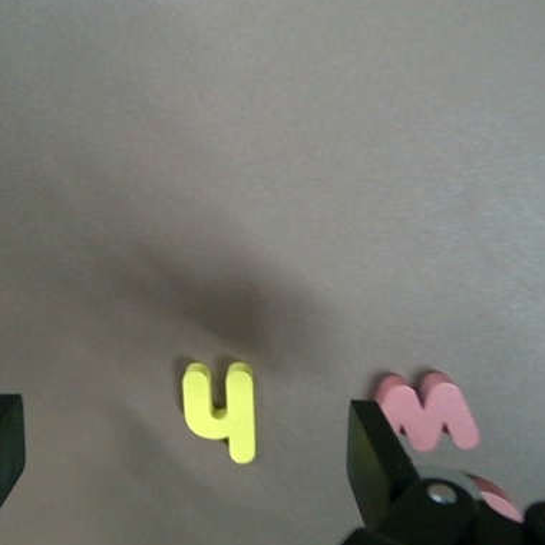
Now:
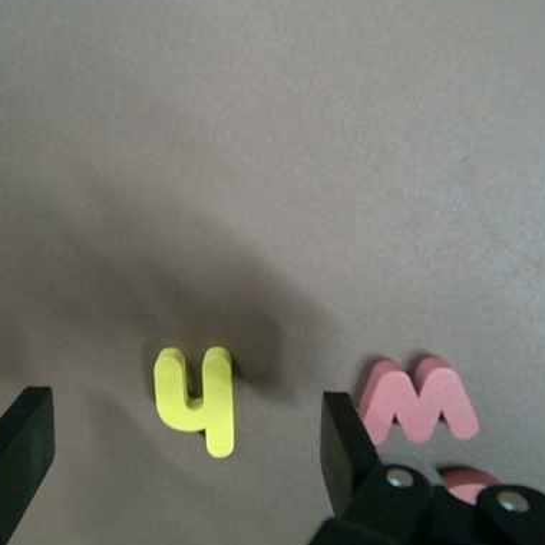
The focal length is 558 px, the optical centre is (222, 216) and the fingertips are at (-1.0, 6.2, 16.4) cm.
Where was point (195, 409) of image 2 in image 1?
[219, 418]
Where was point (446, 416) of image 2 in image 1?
[449, 428]
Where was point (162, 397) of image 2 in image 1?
[190, 408]
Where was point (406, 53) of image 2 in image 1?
[406, 98]
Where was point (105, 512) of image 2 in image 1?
[129, 516]
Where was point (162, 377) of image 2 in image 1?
[190, 389]
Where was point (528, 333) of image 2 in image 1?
[524, 351]
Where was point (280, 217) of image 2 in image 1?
[295, 244]
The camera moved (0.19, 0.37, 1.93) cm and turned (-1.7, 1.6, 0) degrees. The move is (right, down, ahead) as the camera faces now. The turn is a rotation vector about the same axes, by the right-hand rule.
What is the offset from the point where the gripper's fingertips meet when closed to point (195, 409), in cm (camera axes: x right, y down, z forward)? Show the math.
Match in image 1: (219, 418)
Lens distortion: small
With the camera's turn undone = (219, 418) rotated by (1.7, -1.6, 0) degrees = (204, 400)
Parallax in x = 204 − 195 = 9 px, too small to triangulate
Estimated depth ≈ 16.8 cm
Right of the camera = (x − centre x) × depth / focal length = (195 − 222) × 16.8 / 558 = -0.8 cm
Down from the camera = (y − centre y) × depth / focal length = (409 − 216) × 16.8 / 558 = 5.8 cm
Offset = (right, down, depth) − fingertips = (-0.8, 5.8, 16.8) − (-1.0, 6.2, 16.4) = (0.2, -0.4, 0.4) cm
Would closing now pinch that exact spot? yes
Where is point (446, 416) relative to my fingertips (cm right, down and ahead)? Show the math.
Match in image 1: (449, 428)
Lens distortion: small
With the camera's turn undone = (449, 428) rotated by (1.7, -1.6, 0) degrees = (429, 407)
Parallax in x = 429 − 446 = -17 px
Pixels from centre = 429 − 222 = 207 px
Depth = (focal length × move right − pixels from centre × move ahead) / parallax = (558 × 0.19 − 207 × 1.93) / (-17) = (106.02 − 399.51) / (-17) = -293.49 / (-17) = 17.3 cm
Right of the camera = (x − centre x) × depth / focal length = (446 − 222) × 17.3 / 558 = 6.9 cm
Down from the camera = (y − centre y) × depth / focal length = (416 − 216) × 17.3 / 558 = 6.2 cm
Offset = (right, down, depth) − fingertips = (6.9, 6.2, 17.3) − (-1.0, 6.2, 16.4) = (7.9, 0.0, 0.9) cm
Would closing now pinch that exact spot? no
